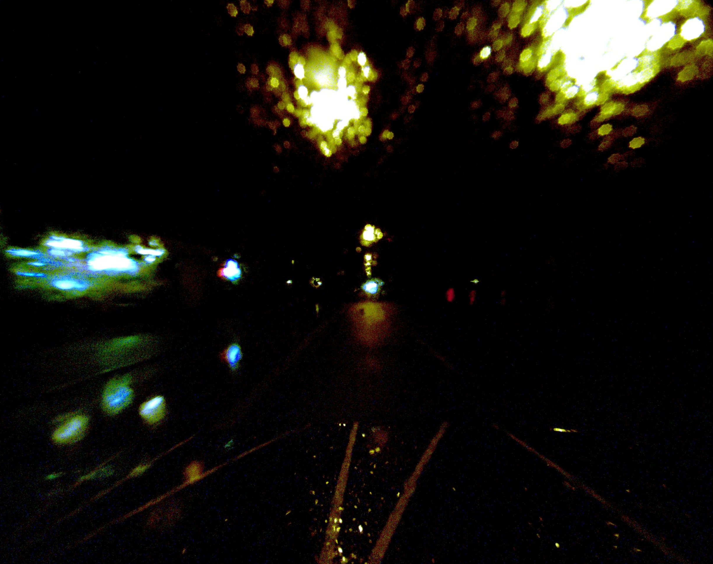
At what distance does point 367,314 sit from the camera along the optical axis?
1358 cm

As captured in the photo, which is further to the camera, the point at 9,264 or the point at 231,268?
the point at 231,268

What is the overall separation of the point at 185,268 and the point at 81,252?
416cm

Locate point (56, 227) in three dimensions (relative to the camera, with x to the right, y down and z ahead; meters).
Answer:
(-9.16, -1.65, 8.24)

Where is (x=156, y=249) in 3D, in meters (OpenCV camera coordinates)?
(-7.37, -1.20, 9.91)

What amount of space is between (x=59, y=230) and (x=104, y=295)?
2.91 m

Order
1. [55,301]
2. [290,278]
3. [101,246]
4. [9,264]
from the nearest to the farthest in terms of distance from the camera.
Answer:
1. [9,264]
2. [101,246]
3. [55,301]
4. [290,278]

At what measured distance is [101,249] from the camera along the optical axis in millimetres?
9835

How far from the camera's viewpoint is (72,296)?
9994 millimetres

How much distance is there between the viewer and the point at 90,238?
845cm

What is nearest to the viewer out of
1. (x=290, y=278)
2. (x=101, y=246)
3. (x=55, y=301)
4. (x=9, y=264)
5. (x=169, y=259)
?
(x=9, y=264)

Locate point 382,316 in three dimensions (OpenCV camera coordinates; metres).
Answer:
(1.26, 1.64, 12.70)

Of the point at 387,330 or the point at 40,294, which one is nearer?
the point at 387,330

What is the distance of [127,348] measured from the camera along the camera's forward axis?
288 inches

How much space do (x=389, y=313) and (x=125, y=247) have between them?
11.0 m

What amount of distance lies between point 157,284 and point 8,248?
6.10m

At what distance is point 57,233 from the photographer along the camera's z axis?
826 cm

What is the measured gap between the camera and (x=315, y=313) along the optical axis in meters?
16.8

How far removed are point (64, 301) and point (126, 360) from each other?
6010 mm

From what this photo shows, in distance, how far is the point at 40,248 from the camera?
9.32 meters

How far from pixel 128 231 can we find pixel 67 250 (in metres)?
3.45

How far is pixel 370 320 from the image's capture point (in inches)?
442

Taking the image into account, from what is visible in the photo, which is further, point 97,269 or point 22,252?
point 97,269
